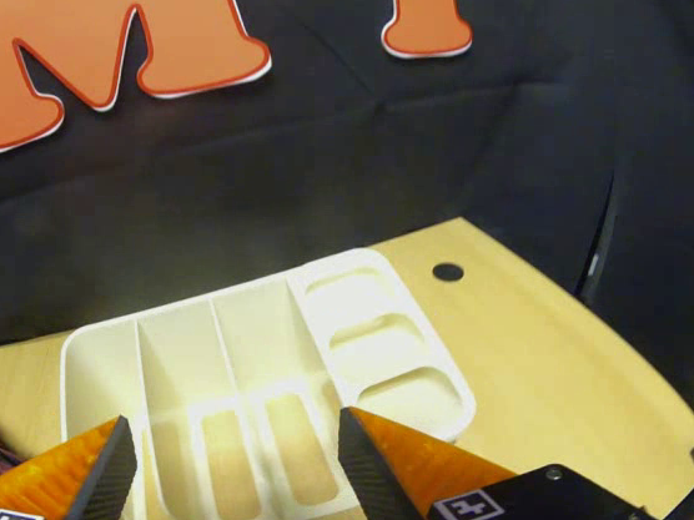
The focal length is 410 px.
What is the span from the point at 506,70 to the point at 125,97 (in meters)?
0.505

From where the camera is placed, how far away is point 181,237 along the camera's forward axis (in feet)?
1.646

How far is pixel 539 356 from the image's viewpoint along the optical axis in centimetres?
47.3

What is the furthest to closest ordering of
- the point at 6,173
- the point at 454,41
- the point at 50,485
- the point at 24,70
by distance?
the point at 454,41 → the point at 6,173 → the point at 24,70 → the point at 50,485

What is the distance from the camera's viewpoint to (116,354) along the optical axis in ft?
1.141

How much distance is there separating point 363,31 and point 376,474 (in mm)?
448

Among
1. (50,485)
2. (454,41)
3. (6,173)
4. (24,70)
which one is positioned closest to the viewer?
(50,485)

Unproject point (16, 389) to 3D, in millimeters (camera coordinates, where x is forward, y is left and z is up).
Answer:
(447, 504, -249)

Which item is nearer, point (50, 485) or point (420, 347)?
point (50, 485)

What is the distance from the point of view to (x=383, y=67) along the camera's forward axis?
1.382 ft

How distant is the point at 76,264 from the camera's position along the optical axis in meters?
0.469

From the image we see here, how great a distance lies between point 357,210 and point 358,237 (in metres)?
0.061

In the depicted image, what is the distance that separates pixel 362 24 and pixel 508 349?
18.44 inches

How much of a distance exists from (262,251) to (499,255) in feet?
1.319

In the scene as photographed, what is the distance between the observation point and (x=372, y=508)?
103mm

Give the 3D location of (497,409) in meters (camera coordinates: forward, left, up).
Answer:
(0.412, -0.186, -0.187)

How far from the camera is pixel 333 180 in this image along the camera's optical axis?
1.713 feet

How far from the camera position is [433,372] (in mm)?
292

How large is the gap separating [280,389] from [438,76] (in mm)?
479

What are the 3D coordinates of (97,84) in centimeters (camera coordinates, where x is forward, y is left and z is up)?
(31.0, 23.5, 20.7)

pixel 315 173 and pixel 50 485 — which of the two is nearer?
pixel 50 485

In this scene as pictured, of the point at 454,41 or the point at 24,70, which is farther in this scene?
the point at 454,41

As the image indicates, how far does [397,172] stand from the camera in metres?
0.550
